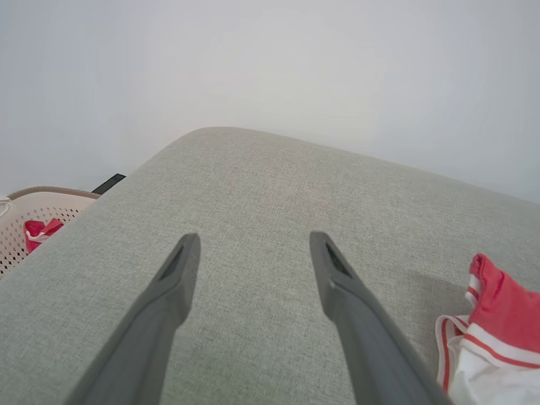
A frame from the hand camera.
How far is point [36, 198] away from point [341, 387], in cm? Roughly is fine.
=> Roughly 75 centimeters.
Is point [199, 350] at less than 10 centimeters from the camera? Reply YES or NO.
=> NO
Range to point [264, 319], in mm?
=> Approximately 192 millimeters.
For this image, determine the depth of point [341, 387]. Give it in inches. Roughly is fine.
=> The camera is 7 inches from point [341, 387].
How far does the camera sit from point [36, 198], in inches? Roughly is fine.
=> Roughly 24 inches from the viewpoint.
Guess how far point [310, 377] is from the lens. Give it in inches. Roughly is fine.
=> Roughly 7 inches.
